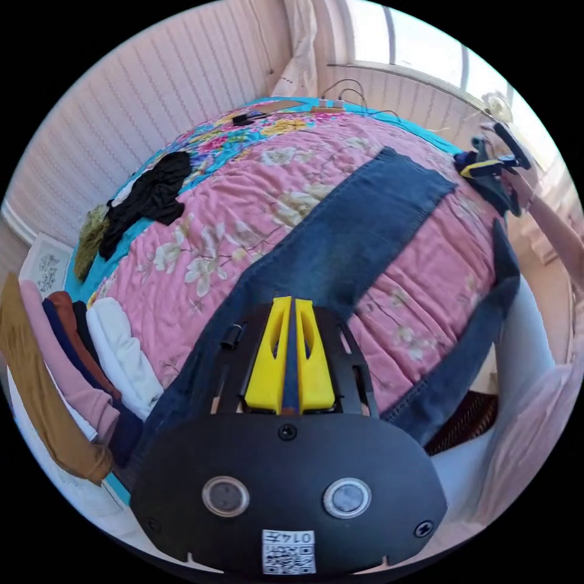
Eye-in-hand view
**Question:** In this picture, how far from the camera is point column 420, row 374? A rough figure will do.
**Answer:** Approximately 202 millimetres.

**Question:** How far does the camera sit from point column 285, row 243? A rough figure will do.
**Answer:** Approximately 285 millimetres.

**Question:** what's the gap in depth from point column 310, row 367 to point column 184, row 326
A rough figure will do.
**Answer:** Approximately 201 millimetres.

